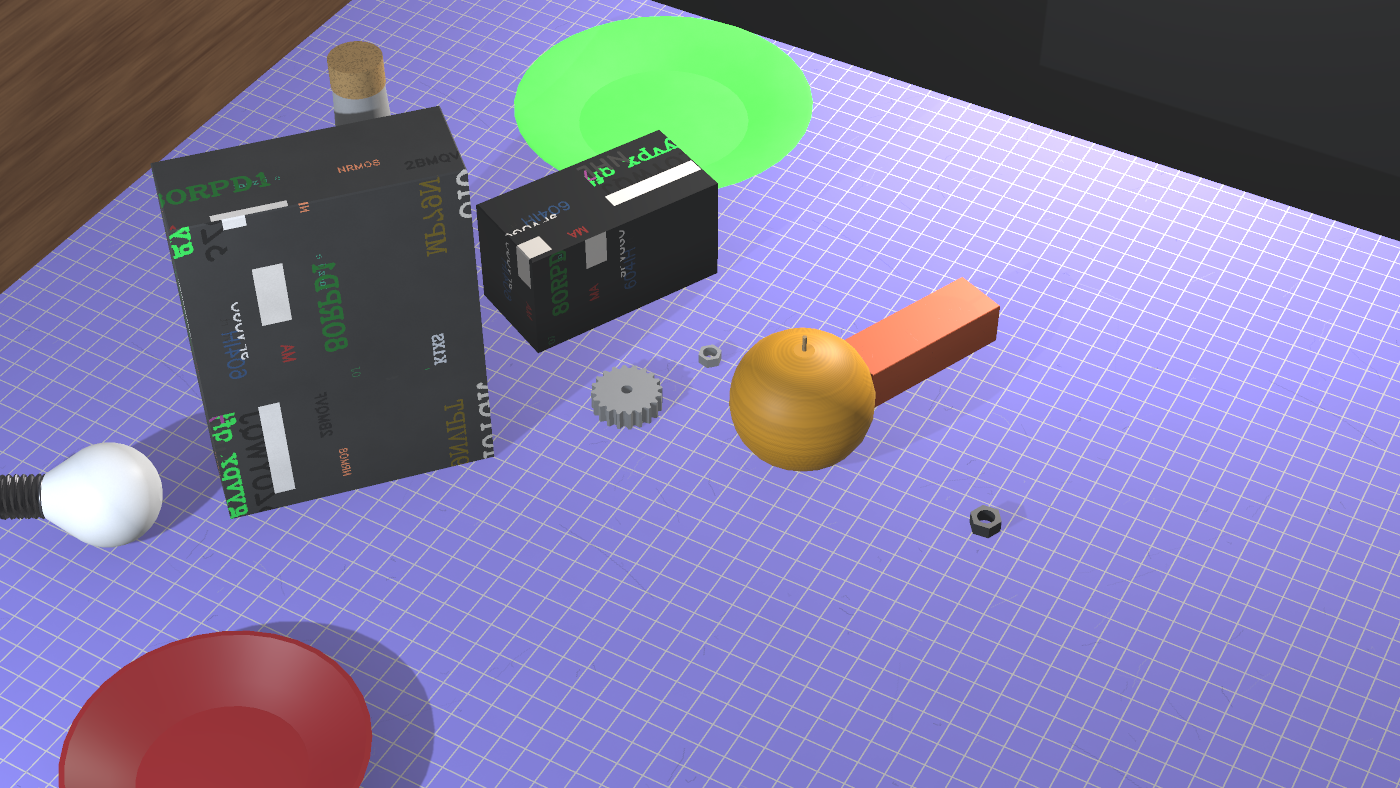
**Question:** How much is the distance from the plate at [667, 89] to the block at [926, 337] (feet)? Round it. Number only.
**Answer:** 1

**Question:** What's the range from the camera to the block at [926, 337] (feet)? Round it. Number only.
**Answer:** 4

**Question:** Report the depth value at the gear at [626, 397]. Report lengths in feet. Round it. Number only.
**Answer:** 4

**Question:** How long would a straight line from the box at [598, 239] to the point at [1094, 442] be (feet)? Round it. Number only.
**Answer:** 1

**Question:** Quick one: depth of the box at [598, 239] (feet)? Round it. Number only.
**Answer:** 4

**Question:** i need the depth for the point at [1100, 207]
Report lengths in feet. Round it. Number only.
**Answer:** 5

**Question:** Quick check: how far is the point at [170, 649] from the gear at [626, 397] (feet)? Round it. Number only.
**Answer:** 1

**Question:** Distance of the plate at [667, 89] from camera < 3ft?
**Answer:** No

